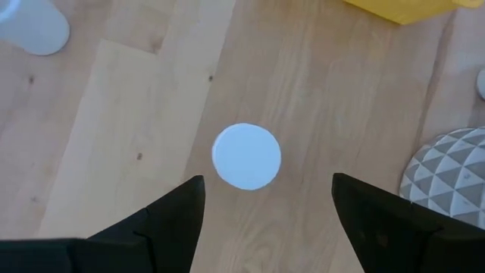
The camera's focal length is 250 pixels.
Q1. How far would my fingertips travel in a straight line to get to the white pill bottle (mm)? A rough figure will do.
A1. Approximately 186mm

